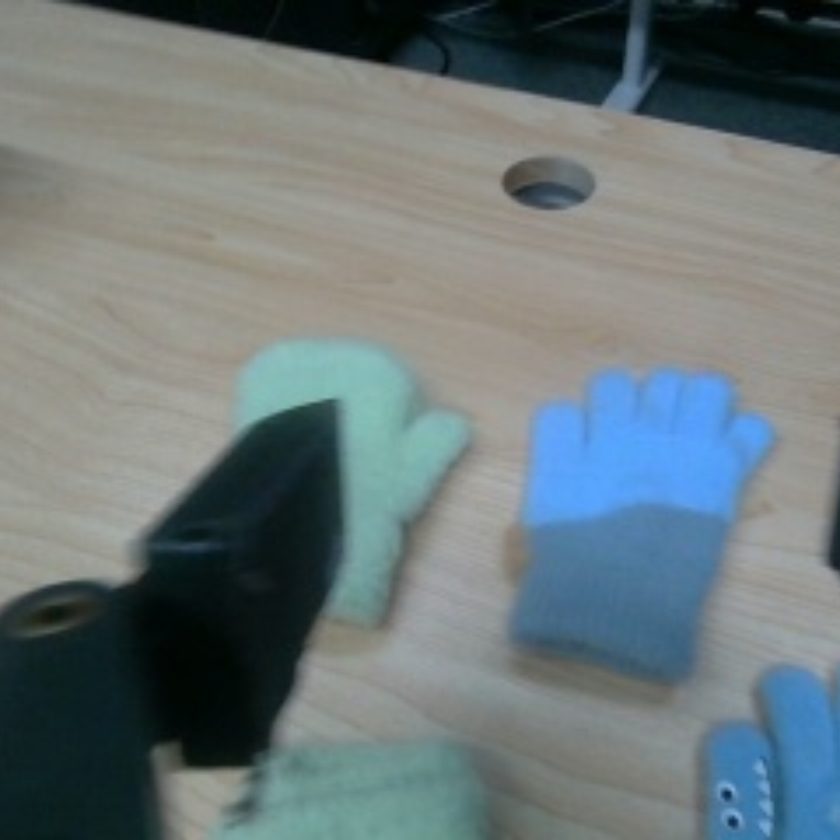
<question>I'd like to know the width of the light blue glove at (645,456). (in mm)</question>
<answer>69 mm</answer>
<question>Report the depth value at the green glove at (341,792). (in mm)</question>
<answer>191 mm</answer>
